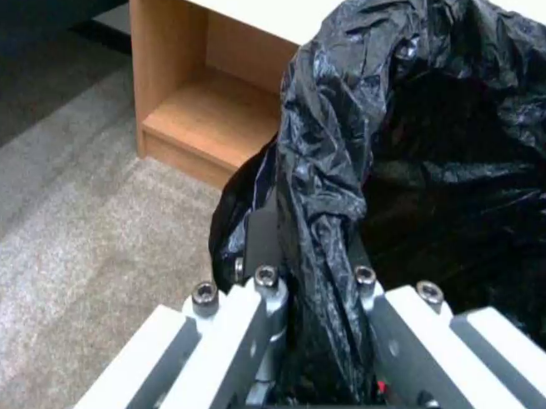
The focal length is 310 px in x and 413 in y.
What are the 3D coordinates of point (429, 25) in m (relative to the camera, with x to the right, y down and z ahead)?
(0.070, -0.060, 0.138)

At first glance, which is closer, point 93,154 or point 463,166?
point 463,166

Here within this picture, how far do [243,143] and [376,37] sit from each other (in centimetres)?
55.0

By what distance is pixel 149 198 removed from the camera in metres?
0.600

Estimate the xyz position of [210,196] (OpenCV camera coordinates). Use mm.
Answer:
(-132, -12, 639)

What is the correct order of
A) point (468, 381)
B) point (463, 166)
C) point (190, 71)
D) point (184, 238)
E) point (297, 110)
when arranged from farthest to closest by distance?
point (190, 71) → point (184, 238) → point (463, 166) → point (297, 110) → point (468, 381)

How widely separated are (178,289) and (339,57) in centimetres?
44.4

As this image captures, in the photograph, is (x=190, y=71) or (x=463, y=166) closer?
(x=463, y=166)

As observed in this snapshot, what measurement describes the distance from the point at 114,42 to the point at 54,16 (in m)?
0.451

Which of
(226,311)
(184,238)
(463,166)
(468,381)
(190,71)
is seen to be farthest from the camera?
(190,71)

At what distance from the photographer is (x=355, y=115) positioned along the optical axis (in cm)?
11.2

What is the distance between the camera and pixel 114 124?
0.710m

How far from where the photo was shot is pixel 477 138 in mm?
168

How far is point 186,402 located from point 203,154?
0.583 metres

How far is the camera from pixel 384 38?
12.4cm

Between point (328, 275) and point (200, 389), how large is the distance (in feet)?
0.148

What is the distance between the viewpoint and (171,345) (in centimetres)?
7.7

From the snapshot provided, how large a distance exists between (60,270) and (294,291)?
50.6 centimetres

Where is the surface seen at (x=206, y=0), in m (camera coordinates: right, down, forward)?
(-0.105, -0.242, 0.478)

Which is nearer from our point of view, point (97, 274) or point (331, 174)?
point (331, 174)

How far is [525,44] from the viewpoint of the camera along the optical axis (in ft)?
0.486

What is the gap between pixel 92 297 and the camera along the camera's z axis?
45.5 cm

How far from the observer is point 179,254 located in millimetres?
537
